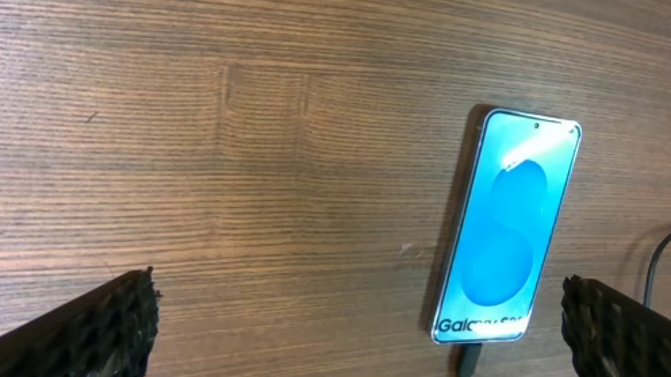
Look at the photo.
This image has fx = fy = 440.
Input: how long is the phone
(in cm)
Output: 14.4
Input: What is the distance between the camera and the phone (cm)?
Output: 25.3
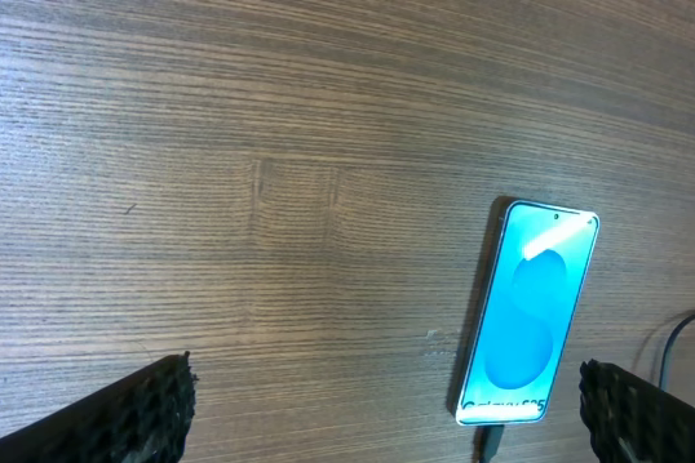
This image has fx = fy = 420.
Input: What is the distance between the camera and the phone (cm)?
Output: 25.2
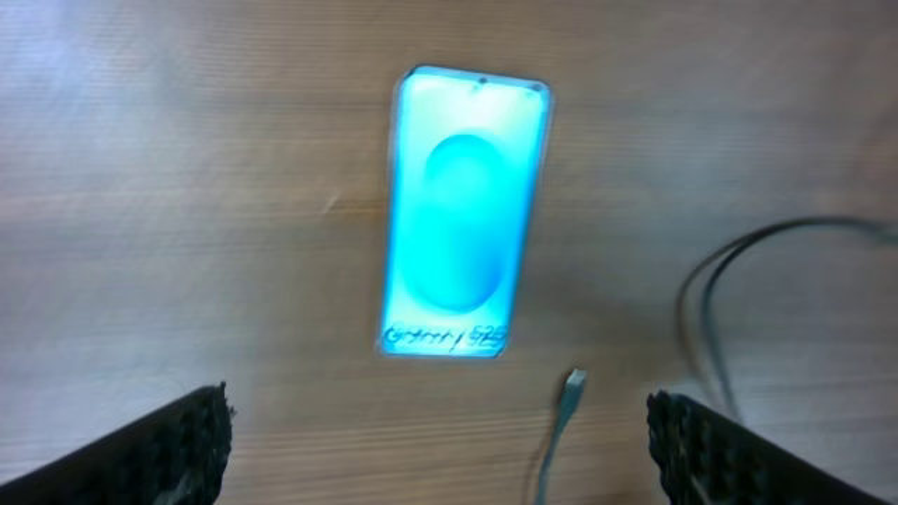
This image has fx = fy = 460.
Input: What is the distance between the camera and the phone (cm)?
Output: 21.4
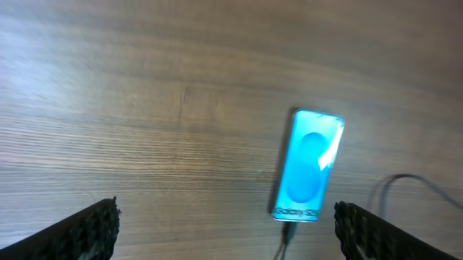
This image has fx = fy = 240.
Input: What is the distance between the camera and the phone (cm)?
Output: 29.4
